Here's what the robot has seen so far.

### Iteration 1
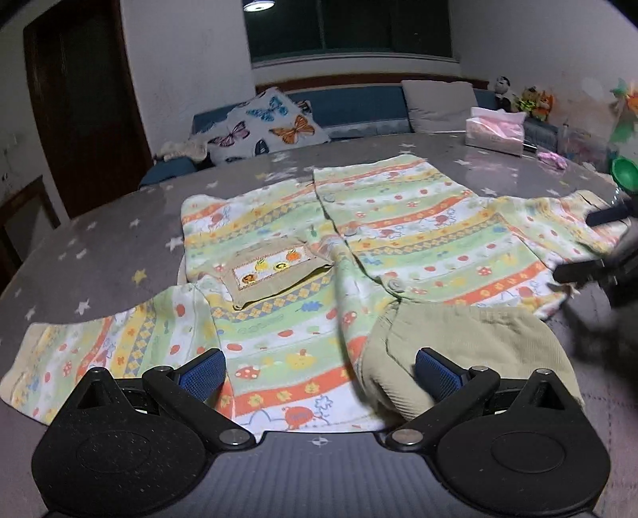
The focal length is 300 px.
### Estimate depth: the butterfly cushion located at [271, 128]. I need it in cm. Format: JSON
{"value_cm": 139.1}

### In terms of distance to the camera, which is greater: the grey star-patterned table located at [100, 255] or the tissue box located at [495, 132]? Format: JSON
{"value": "tissue box"}


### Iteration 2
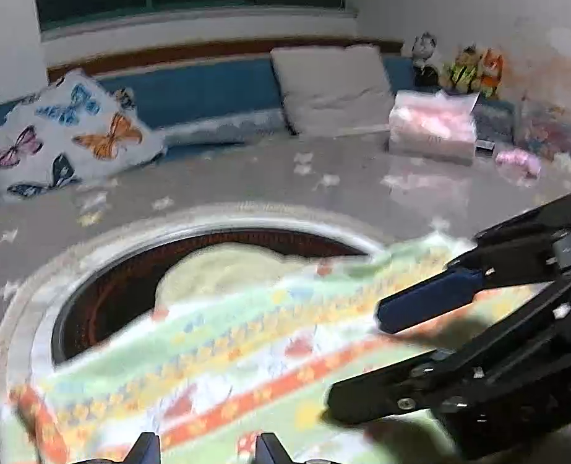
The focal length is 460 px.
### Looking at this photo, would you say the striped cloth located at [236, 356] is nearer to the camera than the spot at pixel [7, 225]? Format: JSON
{"value": true}

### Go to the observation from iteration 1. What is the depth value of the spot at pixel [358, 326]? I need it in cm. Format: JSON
{"value_cm": 16.7}

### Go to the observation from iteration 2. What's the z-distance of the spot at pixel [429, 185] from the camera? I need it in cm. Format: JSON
{"value_cm": 50.3}

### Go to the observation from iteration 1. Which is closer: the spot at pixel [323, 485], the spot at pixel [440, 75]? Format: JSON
{"value": "spot at pixel [323, 485]"}

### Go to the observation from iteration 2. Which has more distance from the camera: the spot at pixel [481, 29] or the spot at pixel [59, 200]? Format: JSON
{"value": "spot at pixel [481, 29]"}

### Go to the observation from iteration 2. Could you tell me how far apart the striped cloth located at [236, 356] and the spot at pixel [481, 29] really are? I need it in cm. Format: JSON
{"value_cm": 256.3}

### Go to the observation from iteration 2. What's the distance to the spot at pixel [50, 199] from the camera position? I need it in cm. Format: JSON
{"value_cm": 49.0}

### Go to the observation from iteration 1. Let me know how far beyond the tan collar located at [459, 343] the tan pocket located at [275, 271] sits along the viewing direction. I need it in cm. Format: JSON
{"value_cm": 8.6}

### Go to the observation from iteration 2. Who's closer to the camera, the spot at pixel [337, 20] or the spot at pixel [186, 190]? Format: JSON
{"value": "spot at pixel [186, 190]"}

